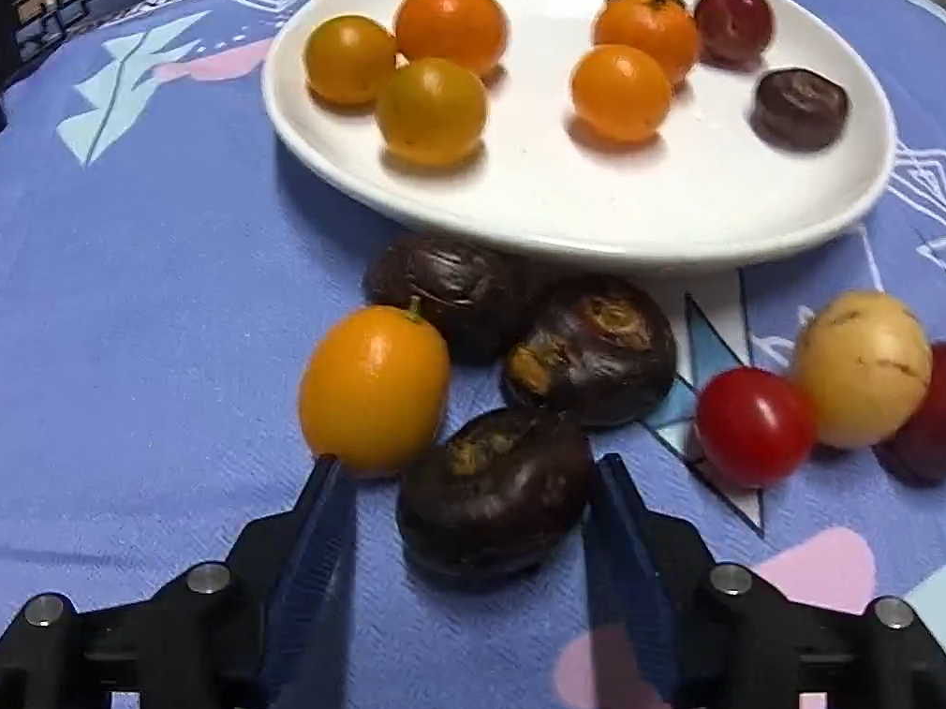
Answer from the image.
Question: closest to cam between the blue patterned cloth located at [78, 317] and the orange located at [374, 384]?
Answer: The orange, it seems.

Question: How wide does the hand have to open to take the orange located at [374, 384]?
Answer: I'd put it at 3.2 cm.

